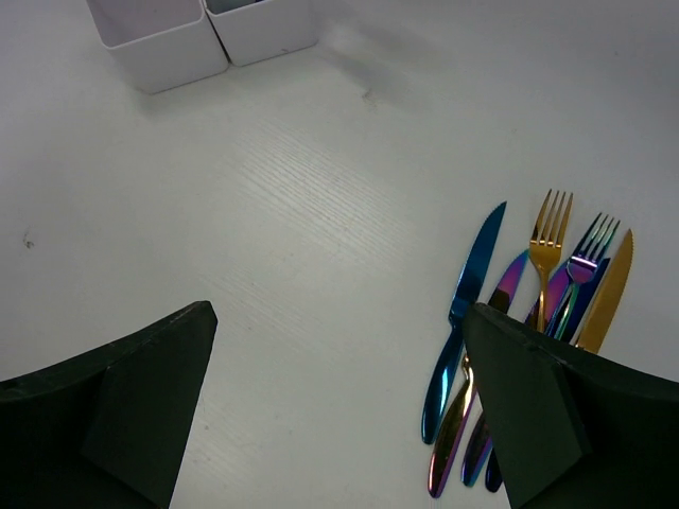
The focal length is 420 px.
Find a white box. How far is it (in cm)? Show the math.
Pixel: (163, 42)
Edges: (108, 50), (208, 19)
Apparent span = √((208 - 108)² + (50 - 19)²) = 105 px
Actual span ≈ 9.0 cm
Distance from the camera = focal length × actual span / apparent span = 420 × 9.0 / 105 = 36.0 cm
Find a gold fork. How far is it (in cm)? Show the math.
Pixel: (545, 241)
Edges: (529, 256), (557, 262)
Apparent span = √((557 - 529)² + (262 - 256)²) = 29 px
Actual span ≈ 2.4 cm
Distance from the camera = focal length × actual span / apparent span = 420 × 2.4 / 29 = 34.8 cm
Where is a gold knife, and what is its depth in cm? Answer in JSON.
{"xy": [609, 294], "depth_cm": 34.4}
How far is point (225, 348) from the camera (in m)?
0.358
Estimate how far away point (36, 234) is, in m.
0.395
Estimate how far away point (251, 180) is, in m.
0.393
